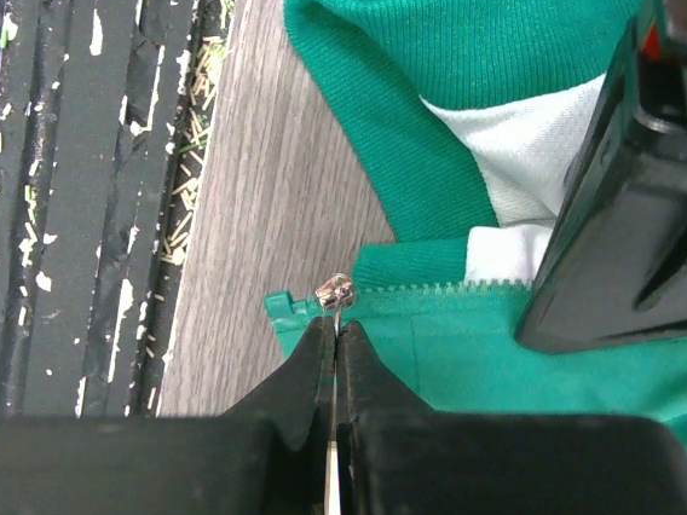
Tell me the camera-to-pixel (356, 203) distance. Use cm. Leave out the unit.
20.1
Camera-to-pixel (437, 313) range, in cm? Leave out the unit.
15.5
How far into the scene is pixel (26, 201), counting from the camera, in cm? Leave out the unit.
18.2
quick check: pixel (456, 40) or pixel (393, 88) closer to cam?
pixel (456, 40)
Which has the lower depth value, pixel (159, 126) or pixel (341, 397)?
pixel (341, 397)
